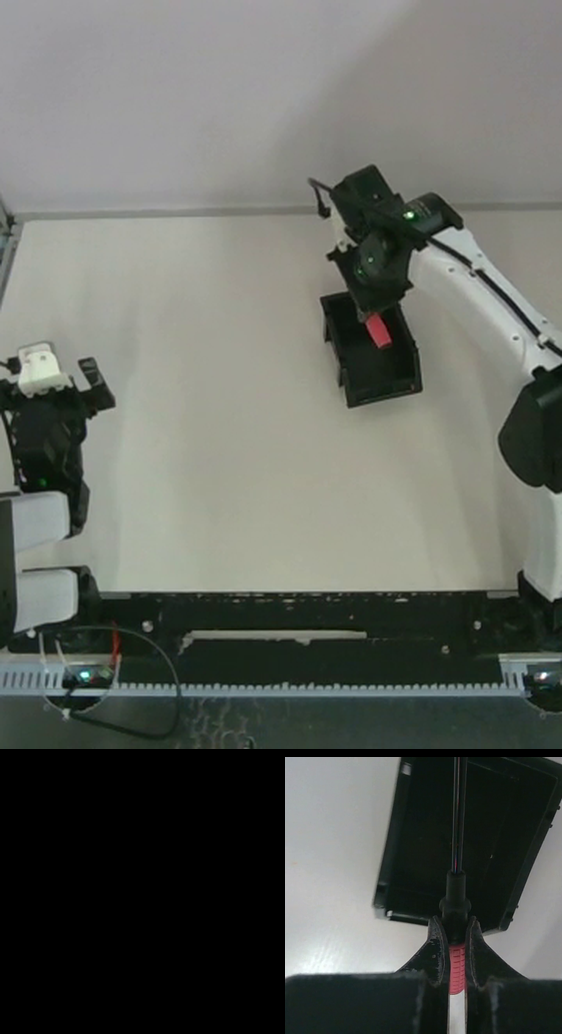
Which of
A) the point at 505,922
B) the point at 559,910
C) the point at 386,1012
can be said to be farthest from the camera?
the point at 559,910

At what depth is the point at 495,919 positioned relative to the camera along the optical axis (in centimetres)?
24.4

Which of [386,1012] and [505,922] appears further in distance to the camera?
[505,922]

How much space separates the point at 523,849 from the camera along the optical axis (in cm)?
21.4

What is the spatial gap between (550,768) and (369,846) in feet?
0.616

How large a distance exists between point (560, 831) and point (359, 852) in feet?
0.759

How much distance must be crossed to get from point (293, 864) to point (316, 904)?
0.161 ft

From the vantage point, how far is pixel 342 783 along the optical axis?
0.249 metres

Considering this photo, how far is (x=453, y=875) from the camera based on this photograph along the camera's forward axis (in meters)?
0.123

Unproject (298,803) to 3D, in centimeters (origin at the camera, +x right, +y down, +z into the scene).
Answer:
(-11.7, -8.8, 25.7)

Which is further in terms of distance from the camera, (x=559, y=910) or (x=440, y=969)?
(x=559, y=910)

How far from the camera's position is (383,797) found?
25.5cm

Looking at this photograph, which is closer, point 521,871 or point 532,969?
point 521,871

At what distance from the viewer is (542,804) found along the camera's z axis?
19.5cm

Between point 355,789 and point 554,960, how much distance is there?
350 millimetres

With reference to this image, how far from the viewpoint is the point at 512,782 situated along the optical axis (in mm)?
240

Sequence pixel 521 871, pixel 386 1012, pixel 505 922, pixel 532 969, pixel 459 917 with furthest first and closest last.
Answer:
pixel 532 969 > pixel 505 922 > pixel 521 871 > pixel 459 917 > pixel 386 1012

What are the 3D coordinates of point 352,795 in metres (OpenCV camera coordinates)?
(-0.067, -0.097, 0.254)

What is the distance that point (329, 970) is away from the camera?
0.346 meters

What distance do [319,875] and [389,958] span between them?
0.134m

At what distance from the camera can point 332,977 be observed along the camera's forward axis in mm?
37

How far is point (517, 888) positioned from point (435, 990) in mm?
198

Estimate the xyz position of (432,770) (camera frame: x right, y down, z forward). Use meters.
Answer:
(0.010, -0.119, 0.239)
